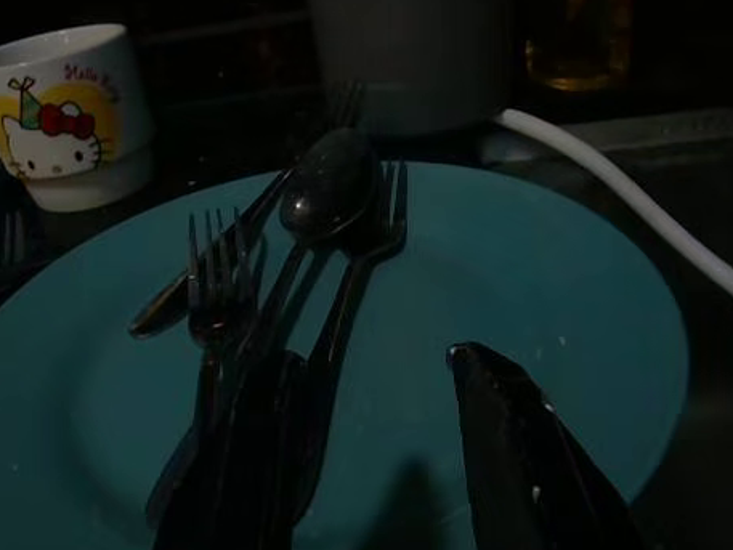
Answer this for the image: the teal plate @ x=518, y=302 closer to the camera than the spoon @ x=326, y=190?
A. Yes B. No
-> A
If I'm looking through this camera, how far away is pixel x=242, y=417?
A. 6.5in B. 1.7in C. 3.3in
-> C
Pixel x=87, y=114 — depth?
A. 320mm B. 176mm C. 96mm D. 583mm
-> A
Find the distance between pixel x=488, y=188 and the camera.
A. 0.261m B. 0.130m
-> A
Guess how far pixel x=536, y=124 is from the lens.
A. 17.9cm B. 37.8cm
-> B
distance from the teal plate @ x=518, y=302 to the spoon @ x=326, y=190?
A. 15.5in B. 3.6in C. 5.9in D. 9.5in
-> B
